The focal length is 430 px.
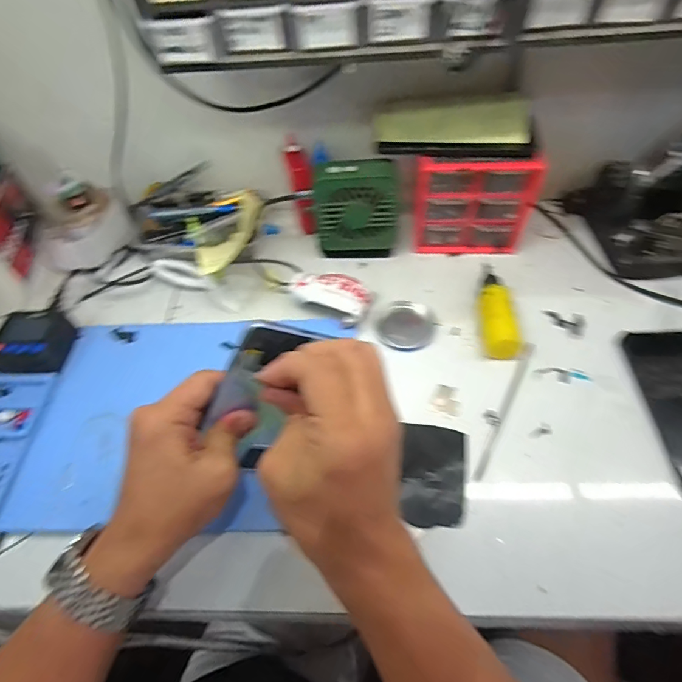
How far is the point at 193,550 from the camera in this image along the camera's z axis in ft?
1.18

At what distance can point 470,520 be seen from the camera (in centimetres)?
36.1

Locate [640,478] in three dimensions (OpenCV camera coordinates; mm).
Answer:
(255, 117, 368)

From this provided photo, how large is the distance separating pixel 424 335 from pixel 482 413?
104mm

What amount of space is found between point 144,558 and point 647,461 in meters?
0.41

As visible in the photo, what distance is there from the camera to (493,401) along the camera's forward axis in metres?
0.42

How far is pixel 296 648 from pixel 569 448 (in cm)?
35.0

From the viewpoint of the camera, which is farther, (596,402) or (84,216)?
(84,216)

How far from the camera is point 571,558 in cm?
33.7

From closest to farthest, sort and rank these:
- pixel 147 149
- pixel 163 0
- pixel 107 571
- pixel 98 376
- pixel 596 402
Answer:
pixel 107 571 < pixel 163 0 < pixel 596 402 < pixel 98 376 < pixel 147 149

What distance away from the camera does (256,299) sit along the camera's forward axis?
0.52 m

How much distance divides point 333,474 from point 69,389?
355 mm

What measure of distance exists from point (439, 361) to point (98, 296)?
0.41 m

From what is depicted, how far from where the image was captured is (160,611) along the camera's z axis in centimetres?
33.7

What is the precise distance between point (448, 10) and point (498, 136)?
0.507 feet

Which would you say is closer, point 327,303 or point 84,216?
point 327,303

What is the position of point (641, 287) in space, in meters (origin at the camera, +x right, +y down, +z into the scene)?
(0.348, -0.062, 0.502)

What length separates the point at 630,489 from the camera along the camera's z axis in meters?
0.36

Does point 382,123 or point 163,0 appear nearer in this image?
point 163,0

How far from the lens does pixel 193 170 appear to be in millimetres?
562

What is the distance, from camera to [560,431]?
40.1 centimetres

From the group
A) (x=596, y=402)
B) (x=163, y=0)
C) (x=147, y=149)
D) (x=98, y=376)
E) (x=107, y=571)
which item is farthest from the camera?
(x=147, y=149)

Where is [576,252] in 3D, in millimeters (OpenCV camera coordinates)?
(292, -110, 537)
